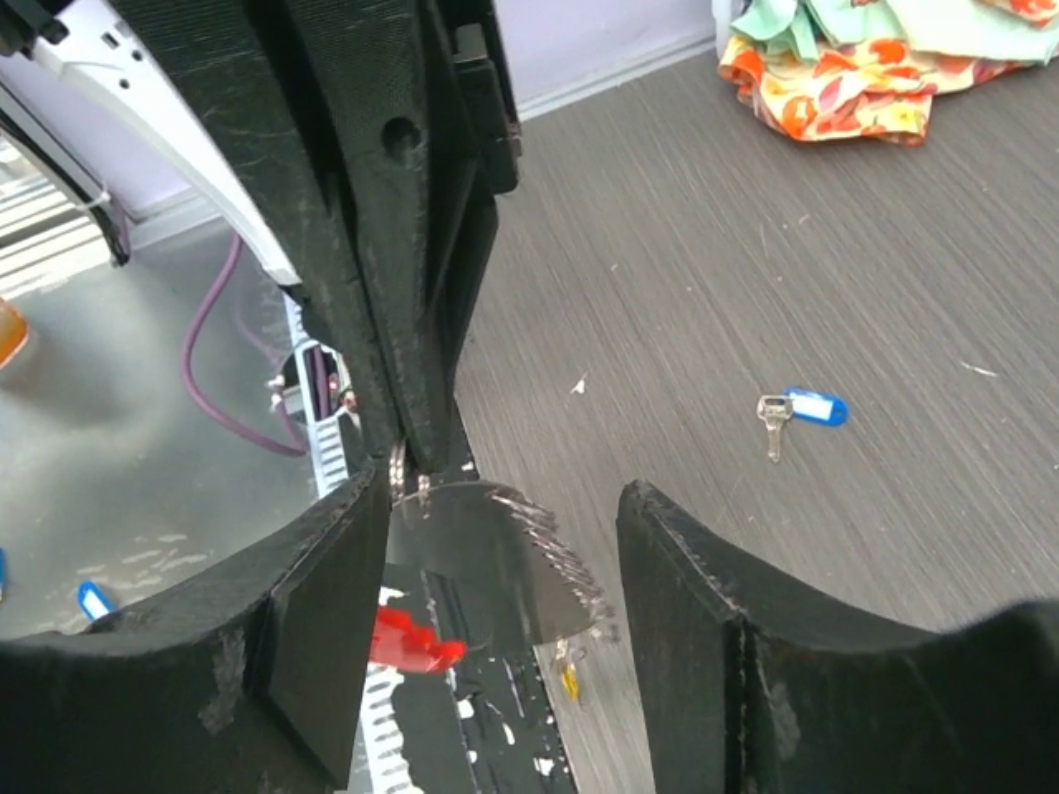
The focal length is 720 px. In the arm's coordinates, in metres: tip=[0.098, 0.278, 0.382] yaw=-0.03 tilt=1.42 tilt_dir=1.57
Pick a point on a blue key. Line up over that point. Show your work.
Blue key: pixel (818, 406)
Where the gripper would land: (618, 720)
Gap right in the image ≈ 0.163 m
Gap up in the image ≈ 0.207 m
Image right, in the arm's axes = (cos(yaw), sin(yaw)) = (cos(-0.03), sin(-0.03)) = (1.000, -0.030)
Image up, in the arm's axes = (-sin(yaw), cos(yaw)) = (0.030, 1.000)
Move = gap right × image right + gap up × image up = 0.163 × (1.000, -0.030) + 0.207 × (0.030, 1.000) = (0.169, 0.202) m
Target = tip + move = (0.098, 0.278) + (0.169, 0.202) = (0.267, 0.480) m
Length of the move = √(0.169² + 0.202²) = 0.263 m
Lined up to begin with (within 0.02 m)? 0.263 ≥ 0.02, so no
